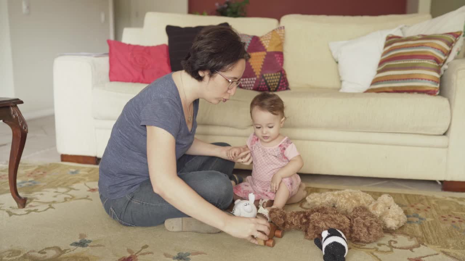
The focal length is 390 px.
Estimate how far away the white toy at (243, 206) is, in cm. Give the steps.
Edges: (231, 211), (257, 211)
Physical size ≈ 9.6 cm
Size in pixels = 257 - 231 = 26 px
Distance = focal length * physical size / size in pixels = 390 * 9.6 / 26 = 144.0 cm
